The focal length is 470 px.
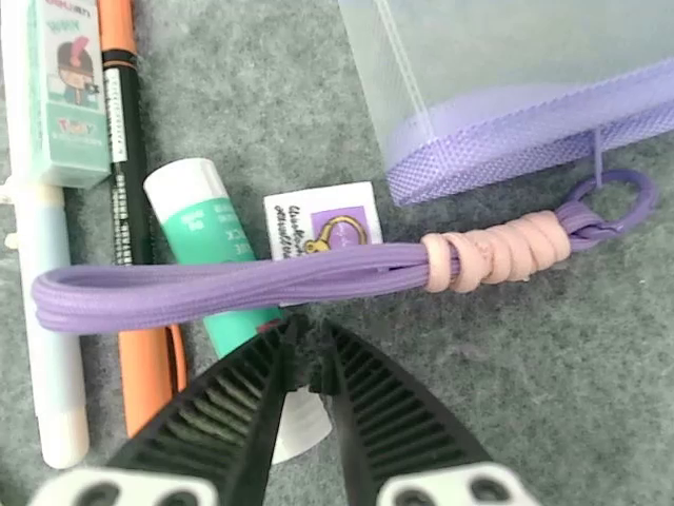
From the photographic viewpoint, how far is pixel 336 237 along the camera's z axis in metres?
0.136

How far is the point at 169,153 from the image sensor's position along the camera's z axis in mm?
146

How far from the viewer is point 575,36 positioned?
0.147m

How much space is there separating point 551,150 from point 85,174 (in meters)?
0.136

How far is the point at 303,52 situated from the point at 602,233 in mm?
104

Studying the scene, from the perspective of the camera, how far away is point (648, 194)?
137 mm

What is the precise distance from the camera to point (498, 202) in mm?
141

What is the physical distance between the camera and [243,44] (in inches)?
5.94

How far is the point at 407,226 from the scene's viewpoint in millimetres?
141

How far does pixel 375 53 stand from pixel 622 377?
0.118 metres

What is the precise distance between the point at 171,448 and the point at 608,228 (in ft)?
0.402

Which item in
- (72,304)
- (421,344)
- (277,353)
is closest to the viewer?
(72,304)

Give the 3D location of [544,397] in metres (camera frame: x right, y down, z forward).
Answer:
(0.054, 0.039, 0.131)

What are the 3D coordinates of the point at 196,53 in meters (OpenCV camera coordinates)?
(-0.048, -0.063, 0.151)

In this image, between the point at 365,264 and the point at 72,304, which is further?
the point at 365,264

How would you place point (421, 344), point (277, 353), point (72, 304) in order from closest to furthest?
point (72, 304) → point (277, 353) → point (421, 344)

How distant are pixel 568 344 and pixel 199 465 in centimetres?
10.1

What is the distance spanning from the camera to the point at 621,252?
0.136 m

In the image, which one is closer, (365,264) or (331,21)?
(365,264)

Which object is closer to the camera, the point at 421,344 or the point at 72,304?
the point at 72,304

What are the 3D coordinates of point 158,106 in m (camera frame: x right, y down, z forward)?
(-0.059, -0.046, 0.148)

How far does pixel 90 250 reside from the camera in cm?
14.2

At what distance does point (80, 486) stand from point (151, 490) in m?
0.011
